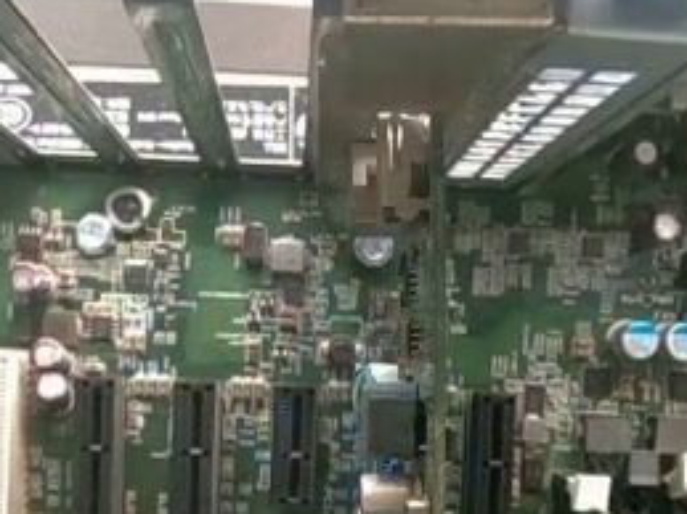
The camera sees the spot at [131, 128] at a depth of 196 mm.
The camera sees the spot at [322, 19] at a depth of 119 mm.
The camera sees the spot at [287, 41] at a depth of 133 mm.
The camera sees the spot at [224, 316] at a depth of 221 mm.
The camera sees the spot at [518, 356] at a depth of 223 mm.
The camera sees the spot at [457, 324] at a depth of 223 mm.
